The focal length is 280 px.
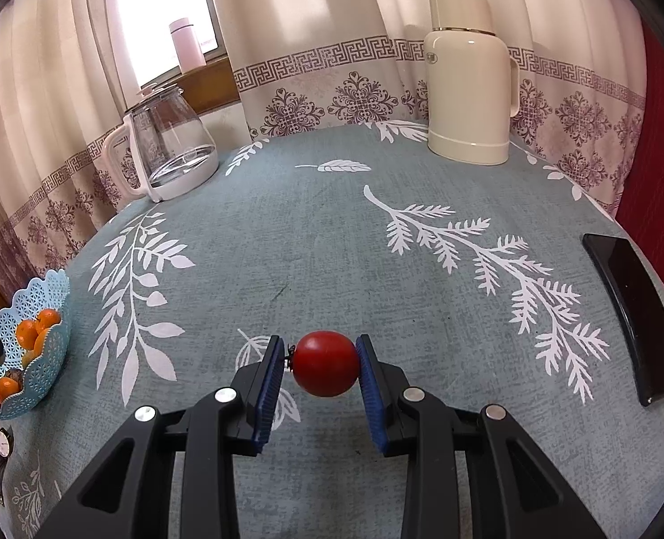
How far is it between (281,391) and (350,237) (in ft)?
0.450

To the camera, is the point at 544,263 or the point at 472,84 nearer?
the point at 544,263

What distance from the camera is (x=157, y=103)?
32.1 cm

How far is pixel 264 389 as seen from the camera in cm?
7.9

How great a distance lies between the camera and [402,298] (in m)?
0.175

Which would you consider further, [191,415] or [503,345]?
[503,345]

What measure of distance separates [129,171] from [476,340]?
775 mm

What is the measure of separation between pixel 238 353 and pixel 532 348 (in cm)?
18.3

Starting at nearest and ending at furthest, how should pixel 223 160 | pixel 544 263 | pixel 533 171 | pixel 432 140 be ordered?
1. pixel 544 263
2. pixel 533 171
3. pixel 432 140
4. pixel 223 160

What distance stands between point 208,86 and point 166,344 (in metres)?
0.598

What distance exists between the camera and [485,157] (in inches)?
11.82

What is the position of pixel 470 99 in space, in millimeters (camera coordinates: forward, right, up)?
(262, 174, 211)

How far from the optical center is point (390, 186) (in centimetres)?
27.9

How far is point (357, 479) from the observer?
0.100 meters

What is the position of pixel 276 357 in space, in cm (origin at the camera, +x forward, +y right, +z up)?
(9.8, -2.0, -3.3)

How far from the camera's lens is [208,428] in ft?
0.188

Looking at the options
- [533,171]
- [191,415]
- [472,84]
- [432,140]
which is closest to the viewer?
[191,415]

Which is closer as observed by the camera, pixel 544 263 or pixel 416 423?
pixel 416 423

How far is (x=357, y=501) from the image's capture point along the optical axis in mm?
91

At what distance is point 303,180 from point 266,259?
141 millimetres

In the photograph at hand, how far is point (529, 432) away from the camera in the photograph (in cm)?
9.3

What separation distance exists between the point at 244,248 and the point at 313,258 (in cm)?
7.2

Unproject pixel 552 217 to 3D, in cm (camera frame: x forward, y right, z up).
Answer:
(20.7, 22.3, 5.3)
